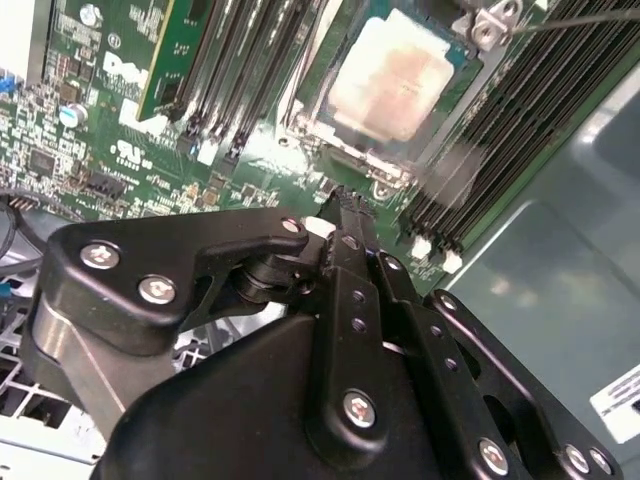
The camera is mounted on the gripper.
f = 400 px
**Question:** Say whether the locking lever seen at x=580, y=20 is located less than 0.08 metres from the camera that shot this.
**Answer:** no

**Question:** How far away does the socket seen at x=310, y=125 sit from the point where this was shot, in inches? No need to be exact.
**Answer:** 7 inches

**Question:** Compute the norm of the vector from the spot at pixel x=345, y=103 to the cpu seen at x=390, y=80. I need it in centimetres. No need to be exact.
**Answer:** 2 centimetres

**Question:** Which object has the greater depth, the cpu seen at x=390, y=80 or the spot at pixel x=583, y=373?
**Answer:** the cpu seen at x=390, y=80

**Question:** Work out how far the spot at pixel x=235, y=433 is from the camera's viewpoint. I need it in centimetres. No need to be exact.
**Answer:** 6 centimetres

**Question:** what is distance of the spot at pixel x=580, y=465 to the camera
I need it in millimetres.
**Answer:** 78 millimetres

